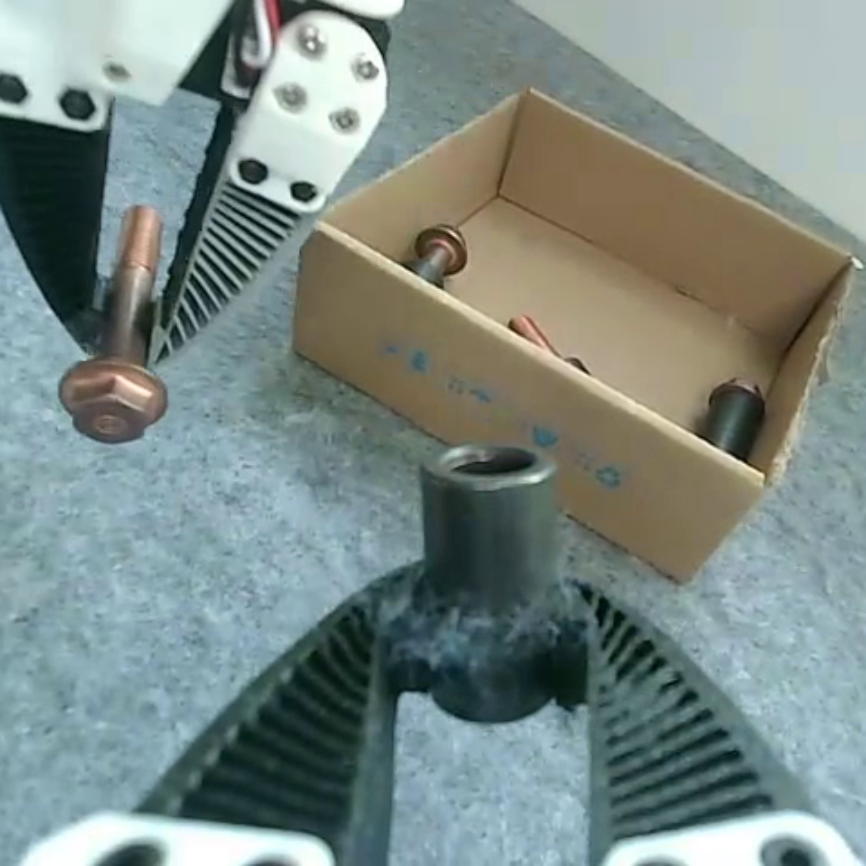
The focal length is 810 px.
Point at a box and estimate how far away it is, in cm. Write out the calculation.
Position in the image: (484, 388)
Edge pixels: (372, 184), (798, 439)
Span in pixels = sqrt((798 - 372)**2 + (439 - 184)**2) = 496 px
Actual span ~ 15.7 cm
Depth = focal length * actual span / span in pixels = 810 * 15.7 / 496 = 25.6 cm
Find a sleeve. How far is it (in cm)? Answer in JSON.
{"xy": [486, 540], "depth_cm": 10.3}
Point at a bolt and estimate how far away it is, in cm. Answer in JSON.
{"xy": [119, 345], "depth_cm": 18.1}
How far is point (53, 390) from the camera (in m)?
0.237
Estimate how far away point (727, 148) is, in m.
0.493
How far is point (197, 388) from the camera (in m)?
0.252
